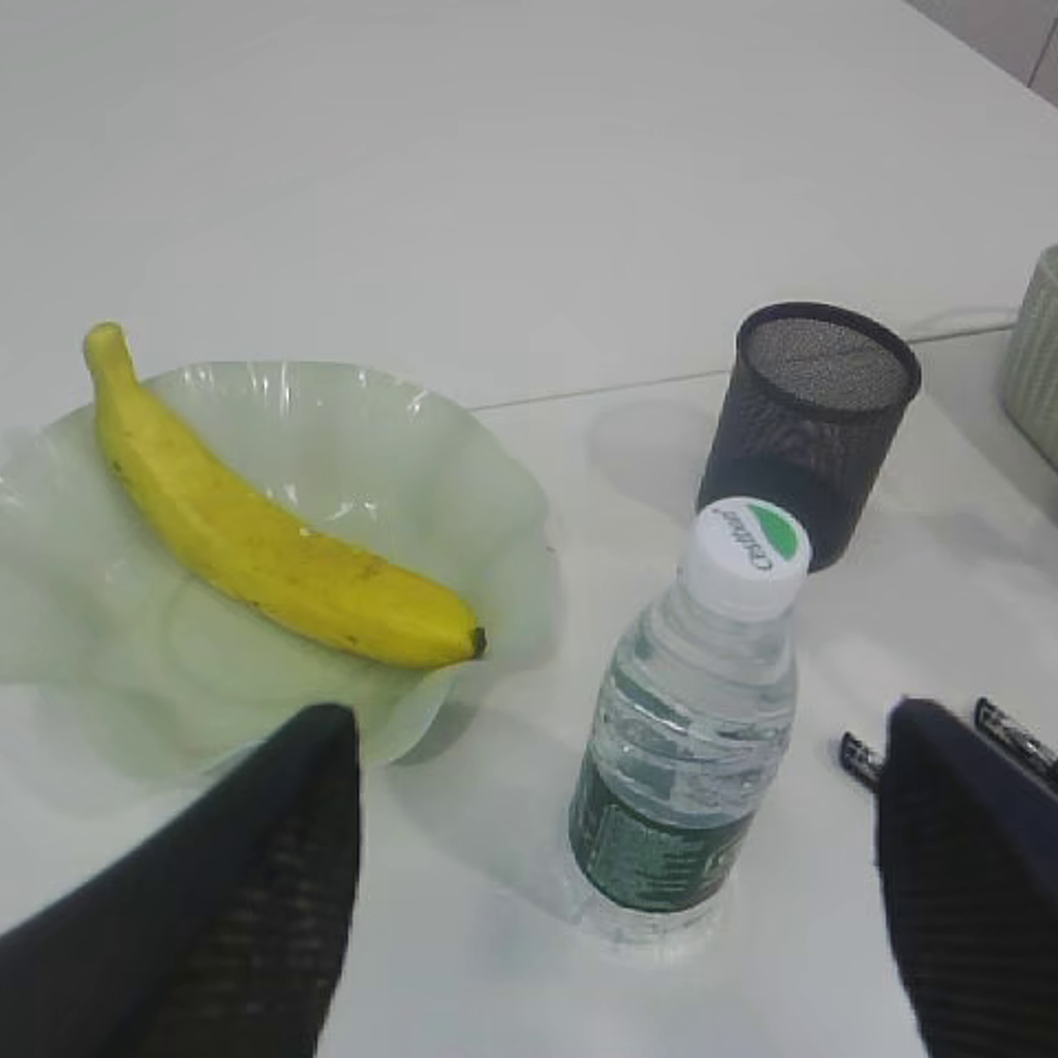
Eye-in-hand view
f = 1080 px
Tell me which way the banana should move sideways to be centred in the frame.
Answer: Right.
right or left: where does the bottle have to go to get to the pale green plate at (x=170, y=673)?
Answer: Left.
Is the bottle less than 3 cm in width?
Answer: Nope.
